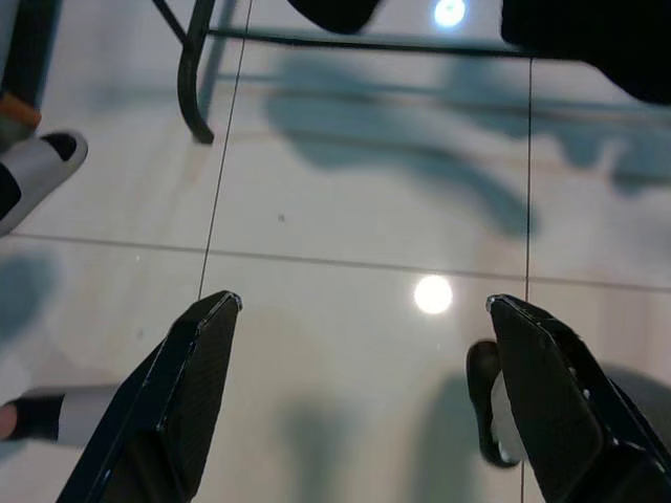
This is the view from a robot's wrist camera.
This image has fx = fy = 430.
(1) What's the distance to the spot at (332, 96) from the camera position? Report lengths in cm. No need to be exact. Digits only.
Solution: 84
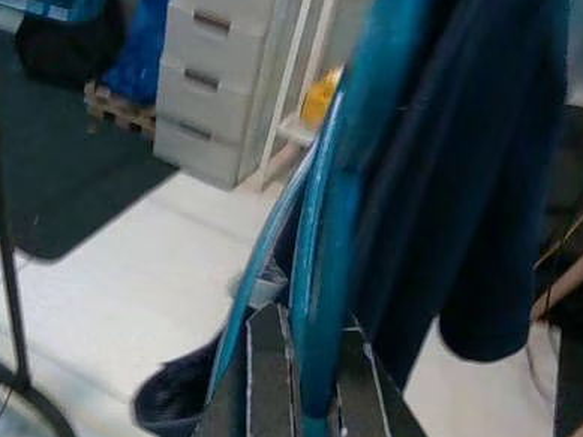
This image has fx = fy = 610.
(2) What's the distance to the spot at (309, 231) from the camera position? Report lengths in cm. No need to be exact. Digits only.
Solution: 8
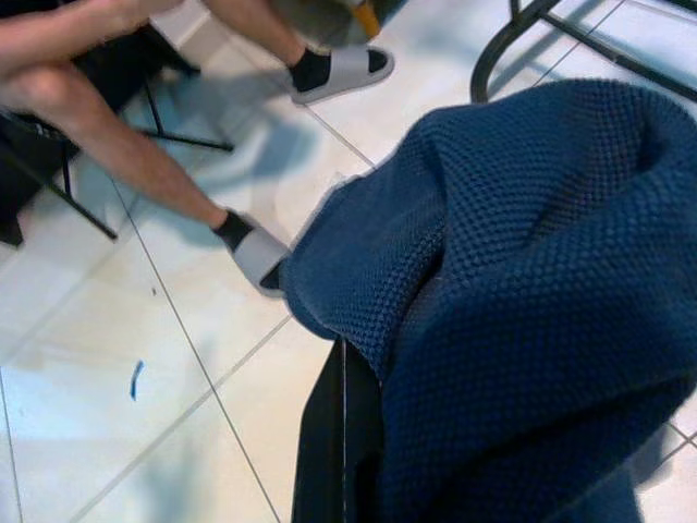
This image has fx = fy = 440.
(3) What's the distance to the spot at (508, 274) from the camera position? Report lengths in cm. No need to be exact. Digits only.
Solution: 6
